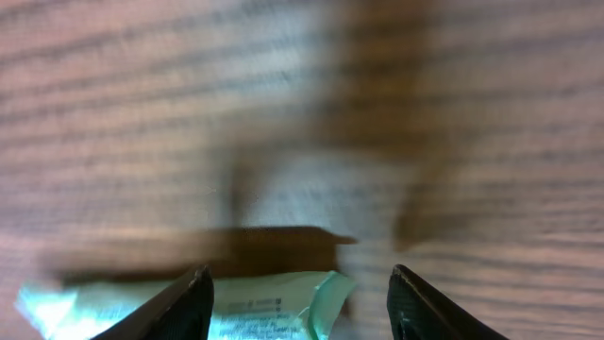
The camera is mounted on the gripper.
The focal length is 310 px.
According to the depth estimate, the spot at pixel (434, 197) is 9.4 cm from the camera.
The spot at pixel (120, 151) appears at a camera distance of 10.3 cm.
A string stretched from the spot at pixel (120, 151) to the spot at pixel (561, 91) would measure 12.9 cm.
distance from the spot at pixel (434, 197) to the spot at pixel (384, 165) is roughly 1.9 cm
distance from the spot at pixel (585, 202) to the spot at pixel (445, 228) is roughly 3.8 cm
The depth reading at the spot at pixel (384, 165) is 9.1 cm.
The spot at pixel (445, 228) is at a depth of 9.8 cm.
